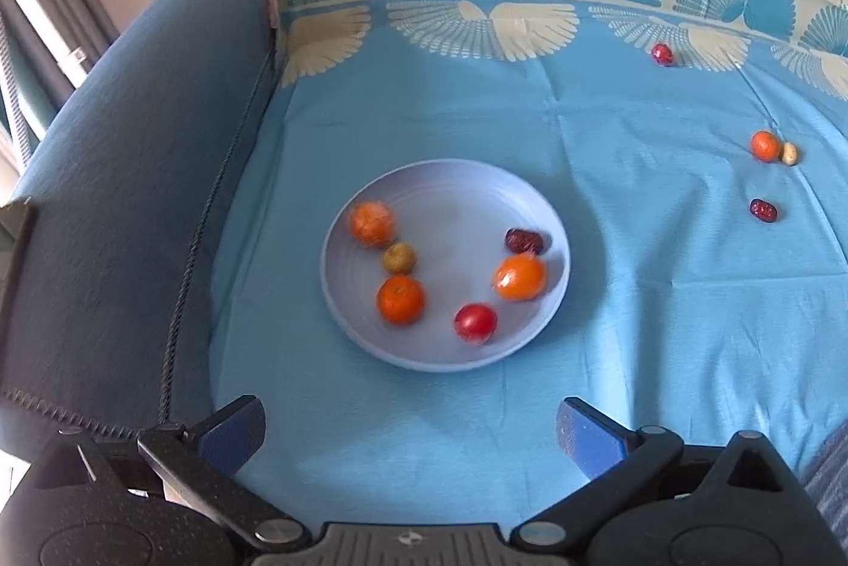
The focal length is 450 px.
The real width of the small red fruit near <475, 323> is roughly 3 cm.
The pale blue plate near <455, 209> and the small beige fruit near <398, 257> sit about 8 cm from each other.
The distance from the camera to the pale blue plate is 39 cm.
